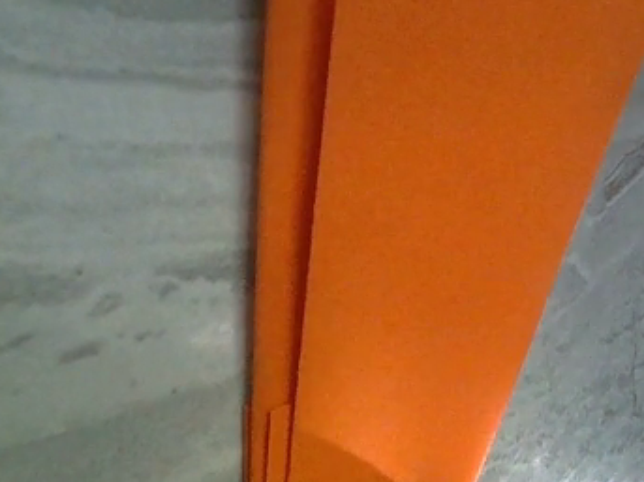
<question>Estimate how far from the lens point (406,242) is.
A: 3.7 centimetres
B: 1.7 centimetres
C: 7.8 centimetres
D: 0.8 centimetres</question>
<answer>C: 7.8 centimetres</answer>
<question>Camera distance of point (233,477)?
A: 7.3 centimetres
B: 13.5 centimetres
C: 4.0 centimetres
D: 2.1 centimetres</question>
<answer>A: 7.3 centimetres</answer>
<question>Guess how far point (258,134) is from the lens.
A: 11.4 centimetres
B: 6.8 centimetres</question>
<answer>B: 6.8 centimetres</answer>
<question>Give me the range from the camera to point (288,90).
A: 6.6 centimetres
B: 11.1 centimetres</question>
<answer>A: 6.6 centimetres</answer>
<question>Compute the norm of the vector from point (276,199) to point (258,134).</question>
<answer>0.6 centimetres</answer>
